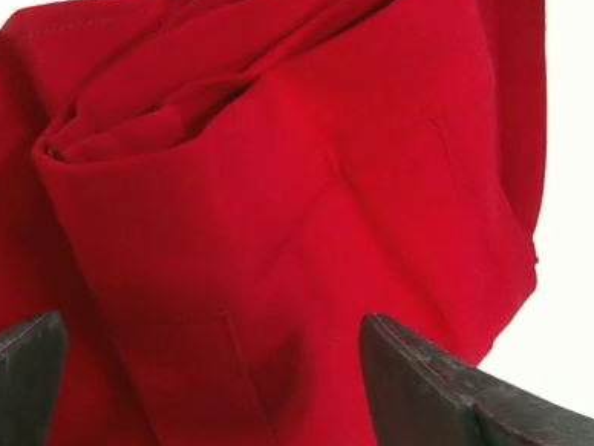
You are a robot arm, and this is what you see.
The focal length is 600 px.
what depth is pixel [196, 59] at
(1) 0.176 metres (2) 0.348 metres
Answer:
(1)
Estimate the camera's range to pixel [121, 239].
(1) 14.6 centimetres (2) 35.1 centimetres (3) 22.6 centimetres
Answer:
(1)
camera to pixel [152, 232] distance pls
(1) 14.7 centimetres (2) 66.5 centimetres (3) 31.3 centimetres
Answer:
(1)
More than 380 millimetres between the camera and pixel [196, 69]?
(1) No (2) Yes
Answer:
(1)
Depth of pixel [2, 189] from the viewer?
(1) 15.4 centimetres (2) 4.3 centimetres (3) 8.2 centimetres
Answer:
(1)
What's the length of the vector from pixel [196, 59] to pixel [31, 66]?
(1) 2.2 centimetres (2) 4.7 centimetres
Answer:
(2)
